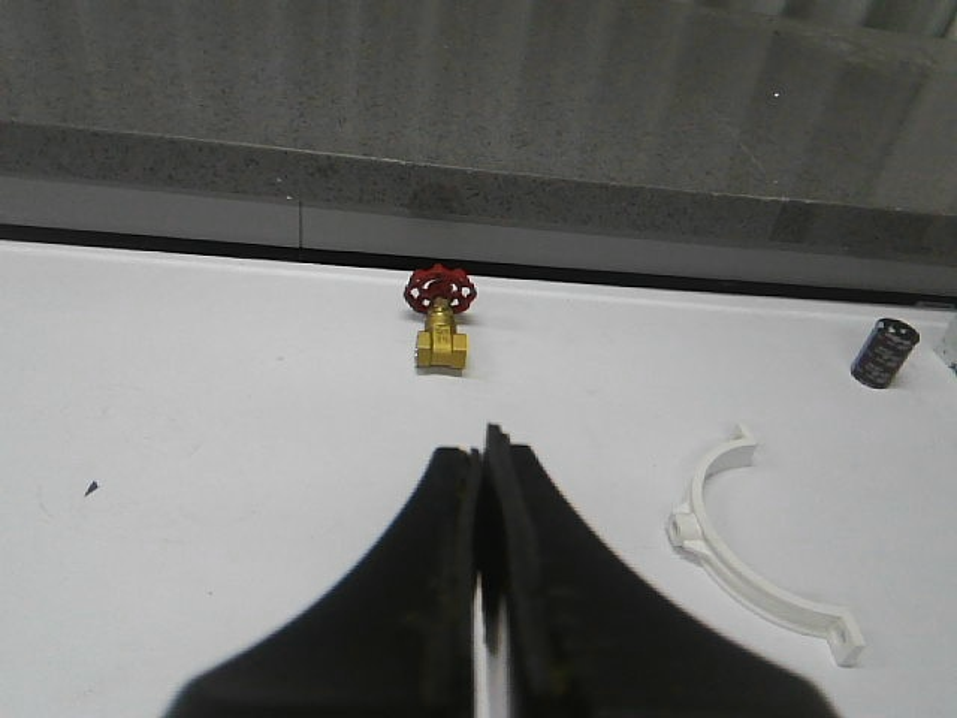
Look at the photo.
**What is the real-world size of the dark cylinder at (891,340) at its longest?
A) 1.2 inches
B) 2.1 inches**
B) 2.1 inches

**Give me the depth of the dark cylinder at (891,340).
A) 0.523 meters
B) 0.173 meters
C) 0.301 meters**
A) 0.523 meters

